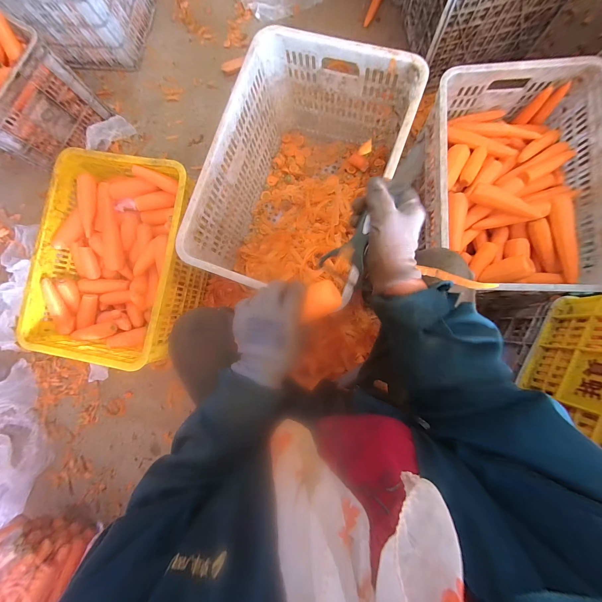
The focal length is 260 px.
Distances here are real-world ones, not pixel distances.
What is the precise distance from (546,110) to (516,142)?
0.16m

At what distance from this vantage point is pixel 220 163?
65.6 cm

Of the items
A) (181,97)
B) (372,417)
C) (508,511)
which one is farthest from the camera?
(181,97)

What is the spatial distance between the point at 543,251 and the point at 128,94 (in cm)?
163.5

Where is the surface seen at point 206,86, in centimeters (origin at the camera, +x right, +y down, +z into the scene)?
(-38.9, -88.6, 105.6)

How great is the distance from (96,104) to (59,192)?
583 mm

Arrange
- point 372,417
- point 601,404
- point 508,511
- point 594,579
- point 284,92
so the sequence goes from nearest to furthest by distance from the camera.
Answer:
point 594,579
point 508,511
point 372,417
point 601,404
point 284,92

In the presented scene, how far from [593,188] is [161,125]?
1.42 meters

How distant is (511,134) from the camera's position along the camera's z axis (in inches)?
27.78

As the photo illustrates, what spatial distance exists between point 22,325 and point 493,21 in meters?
1.58

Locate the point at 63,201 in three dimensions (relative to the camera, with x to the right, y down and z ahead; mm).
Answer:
(-664, -277, 717)

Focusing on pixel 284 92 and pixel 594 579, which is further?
pixel 284 92

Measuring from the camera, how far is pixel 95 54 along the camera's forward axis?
43.31 inches

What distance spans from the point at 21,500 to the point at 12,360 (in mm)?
520

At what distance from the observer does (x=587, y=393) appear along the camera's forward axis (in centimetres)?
41.7

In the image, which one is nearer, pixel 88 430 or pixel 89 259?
pixel 89 259

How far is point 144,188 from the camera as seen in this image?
0.72 m

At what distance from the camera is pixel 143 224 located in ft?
2.45

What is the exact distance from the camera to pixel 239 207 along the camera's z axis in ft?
2.70

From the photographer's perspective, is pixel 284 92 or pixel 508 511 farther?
pixel 284 92

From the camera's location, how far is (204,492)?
0.24 metres

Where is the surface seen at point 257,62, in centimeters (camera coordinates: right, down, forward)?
(-11.5, -62.0, 66.7)

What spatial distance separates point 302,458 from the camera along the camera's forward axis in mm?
207
